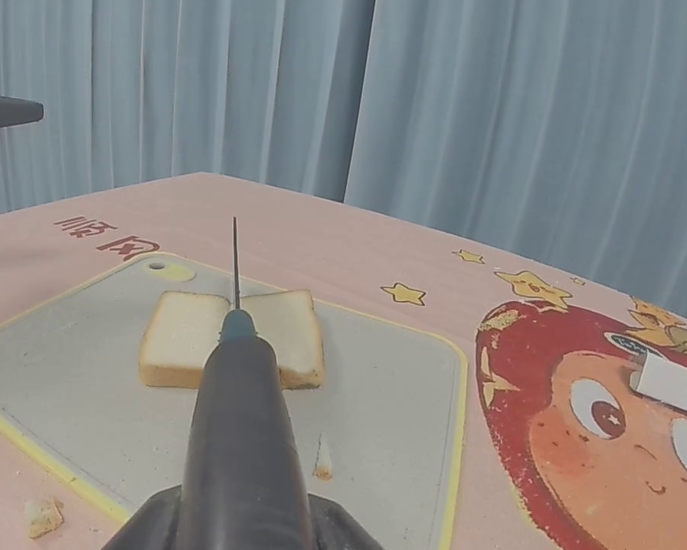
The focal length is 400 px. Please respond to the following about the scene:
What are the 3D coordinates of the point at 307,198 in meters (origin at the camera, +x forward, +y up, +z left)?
(0.569, 0.109, 0.049)

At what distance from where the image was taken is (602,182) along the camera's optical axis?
83.2 cm

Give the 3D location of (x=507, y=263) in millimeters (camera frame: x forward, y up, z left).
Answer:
(463, 13, -190)

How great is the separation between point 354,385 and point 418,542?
90 millimetres

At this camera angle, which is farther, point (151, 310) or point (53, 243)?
point (53, 243)

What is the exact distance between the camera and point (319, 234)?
0.44 meters

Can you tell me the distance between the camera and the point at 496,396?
22.9 cm

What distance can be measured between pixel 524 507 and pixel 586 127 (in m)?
0.91

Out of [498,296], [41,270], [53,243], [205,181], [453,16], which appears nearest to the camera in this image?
[41,270]

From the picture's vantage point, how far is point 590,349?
0.31 metres

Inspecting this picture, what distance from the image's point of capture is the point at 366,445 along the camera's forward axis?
172 mm

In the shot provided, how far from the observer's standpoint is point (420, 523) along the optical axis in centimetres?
14.0

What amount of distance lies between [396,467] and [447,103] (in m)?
0.91

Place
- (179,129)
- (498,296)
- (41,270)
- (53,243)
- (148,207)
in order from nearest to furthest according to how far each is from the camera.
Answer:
(41,270)
(53,243)
(498,296)
(148,207)
(179,129)

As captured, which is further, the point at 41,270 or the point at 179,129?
the point at 179,129

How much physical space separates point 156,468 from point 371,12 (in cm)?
108.2

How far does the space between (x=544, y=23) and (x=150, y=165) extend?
4.362 ft

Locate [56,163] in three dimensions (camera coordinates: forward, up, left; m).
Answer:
(1.643, 0.593, 1.415)

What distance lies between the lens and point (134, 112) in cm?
133.4

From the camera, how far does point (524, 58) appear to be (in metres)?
0.85

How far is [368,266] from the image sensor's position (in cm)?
37.1

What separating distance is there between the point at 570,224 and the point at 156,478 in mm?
987

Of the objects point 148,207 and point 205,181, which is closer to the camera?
point 148,207
